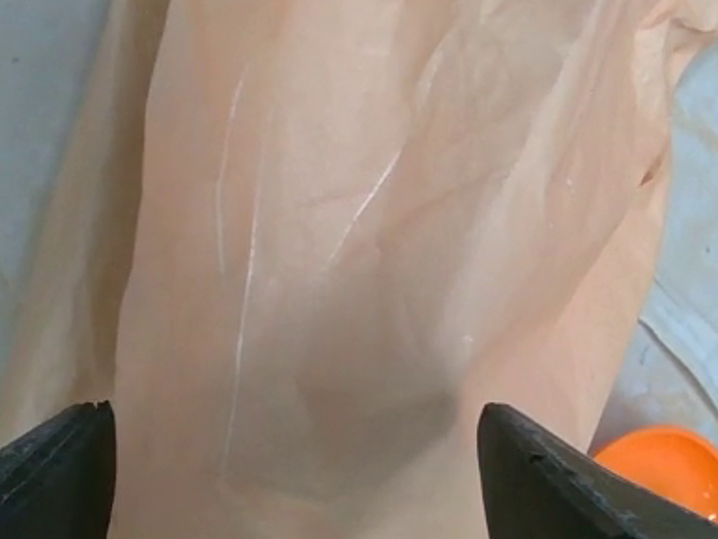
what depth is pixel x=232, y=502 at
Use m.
0.159 m

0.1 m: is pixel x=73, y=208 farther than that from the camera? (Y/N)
Y

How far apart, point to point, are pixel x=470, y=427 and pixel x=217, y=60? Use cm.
9.0 cm

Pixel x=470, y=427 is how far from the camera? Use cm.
17.2 cm

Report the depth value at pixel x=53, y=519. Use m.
0.108 m

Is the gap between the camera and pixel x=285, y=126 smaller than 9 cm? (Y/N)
N

